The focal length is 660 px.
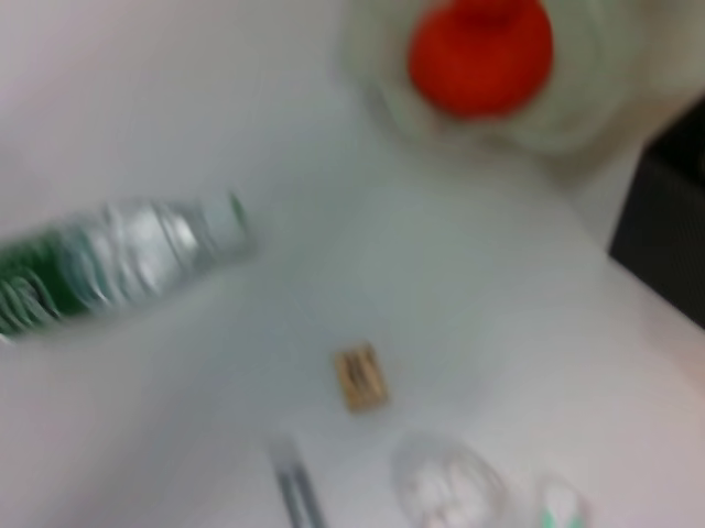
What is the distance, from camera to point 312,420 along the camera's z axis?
35.8cm

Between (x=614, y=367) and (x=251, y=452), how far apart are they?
0.193 metres

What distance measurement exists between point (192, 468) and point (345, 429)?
0.086 m

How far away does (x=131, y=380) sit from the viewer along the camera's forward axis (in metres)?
0.391

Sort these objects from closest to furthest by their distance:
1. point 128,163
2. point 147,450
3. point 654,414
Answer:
point 654,414 → point 147,450 → point 128,163

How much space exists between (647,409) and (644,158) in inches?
5.06

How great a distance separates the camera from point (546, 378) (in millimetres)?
342

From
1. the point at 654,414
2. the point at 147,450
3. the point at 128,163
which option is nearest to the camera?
the point at 654,414

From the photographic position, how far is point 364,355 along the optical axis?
355 mm

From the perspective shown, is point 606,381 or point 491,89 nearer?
point 606,381

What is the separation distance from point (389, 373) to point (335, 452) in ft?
0.164

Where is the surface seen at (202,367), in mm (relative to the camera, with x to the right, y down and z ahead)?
(-91, 59, 384)

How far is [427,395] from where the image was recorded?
351 mm

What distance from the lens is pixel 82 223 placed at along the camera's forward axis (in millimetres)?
379

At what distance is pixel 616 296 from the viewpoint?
1.157 ft

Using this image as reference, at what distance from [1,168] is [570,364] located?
41.0 cm

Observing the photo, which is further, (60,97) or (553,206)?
(60,97)

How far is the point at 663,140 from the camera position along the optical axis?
270 mm

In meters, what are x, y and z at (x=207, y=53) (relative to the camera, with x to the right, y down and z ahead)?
(-0.112, -0.156, 0.493)

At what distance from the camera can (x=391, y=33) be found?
42.0 centimetres

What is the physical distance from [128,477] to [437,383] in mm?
176

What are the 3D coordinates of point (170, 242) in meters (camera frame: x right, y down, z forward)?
(-0.108, -0.013, 0.381)
